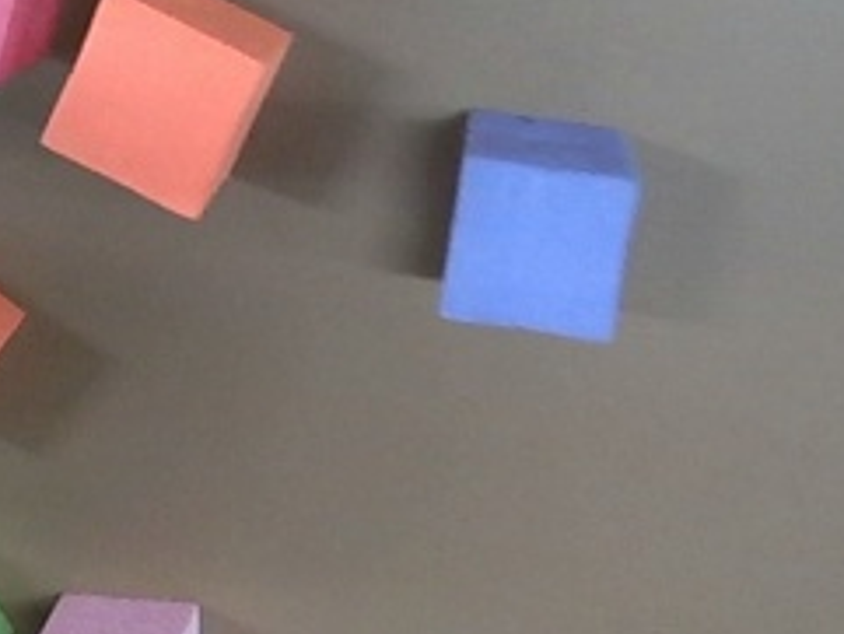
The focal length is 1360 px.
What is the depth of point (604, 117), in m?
0.499
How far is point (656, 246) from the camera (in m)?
0.511
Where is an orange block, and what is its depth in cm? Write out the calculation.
Location: (173, 78)
Edge pixels: (84, 48), (247, 129)
Span in the image = √((247 − 84)² + (129 − 48)²) = 182 px
Real span ≈ 6.0 cm
Distance = focal length × real span ÷ span in the image = 1360 × 6.0 ÷ 182 = 44.8 cm
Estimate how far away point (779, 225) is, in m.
0.503
